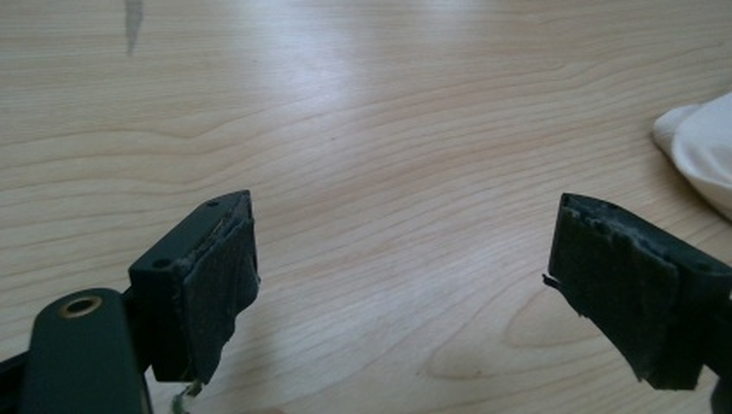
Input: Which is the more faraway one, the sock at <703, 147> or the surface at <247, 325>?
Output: The sock at <703, 147>.
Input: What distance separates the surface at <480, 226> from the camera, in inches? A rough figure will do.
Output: 6 inches.
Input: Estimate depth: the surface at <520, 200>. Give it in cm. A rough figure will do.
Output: 16 centimetres.
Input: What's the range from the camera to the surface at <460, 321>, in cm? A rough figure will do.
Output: 12 centimetres.
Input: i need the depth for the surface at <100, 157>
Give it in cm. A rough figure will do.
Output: 14 centimetres.
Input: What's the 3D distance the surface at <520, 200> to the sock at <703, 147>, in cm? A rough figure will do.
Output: 11 centimetres.
